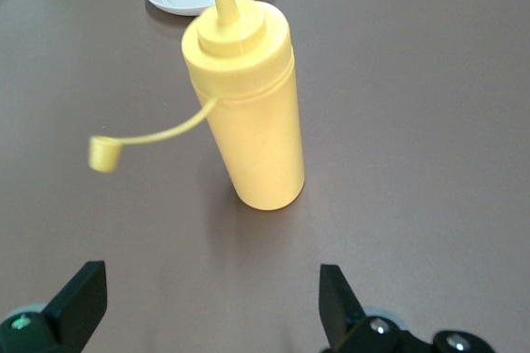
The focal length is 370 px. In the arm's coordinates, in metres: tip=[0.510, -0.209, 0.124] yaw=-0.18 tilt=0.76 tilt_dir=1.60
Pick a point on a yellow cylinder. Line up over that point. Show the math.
Yellow cylinder: at (236, 47)
Going straight down, the gripper lands at: (258, 320)
Offset right in the image: about 0.019 m (measured parallel to the ground, though from here the point appears left of the landing spot)
Offset up in the image: about 0.098 m
Image right, in the arm's axes = (cos(yaw), sin(yaw)) = (cos(-0.18), sin(-0.18)) = (0.984, -0.179)
Image up, in the arm's axes = (-sin(yaw), cos(yaw)) = (0.179, 0.984)
Move = offset right * image right + offset up * image up = 0.019 * (0.984, -0.179) + 0.098 * (0.179, 0.984) = (0.036, 0.093) m
Target = tip + move = (0.510, -0.209) + (0.036, 0.093) = (0.546, -0.116) m
Length of the move = sqrt(0.036^2 + 0.093^2) = 0.100 m
Lined up before the move (within 0.02 m)? 0.100 >= 0.02, so no
